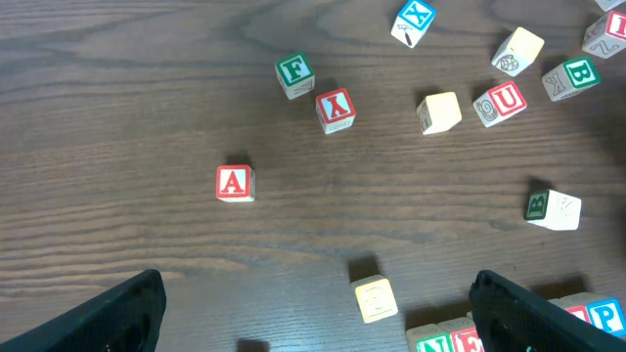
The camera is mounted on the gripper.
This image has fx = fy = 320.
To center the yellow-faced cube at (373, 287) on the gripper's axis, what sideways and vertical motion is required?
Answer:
In the gripper frame, pointing the fingers straight at the yellow-faced cube at (373, 287) calls for a shift of 5.0 cm to the right and 13.4 cm down.
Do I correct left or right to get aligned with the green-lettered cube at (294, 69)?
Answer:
left
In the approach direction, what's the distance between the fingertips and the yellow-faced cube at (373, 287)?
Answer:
The yellow-faced cube at (373, 287): 13.2 cm.
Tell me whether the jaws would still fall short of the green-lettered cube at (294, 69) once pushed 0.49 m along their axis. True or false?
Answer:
False.
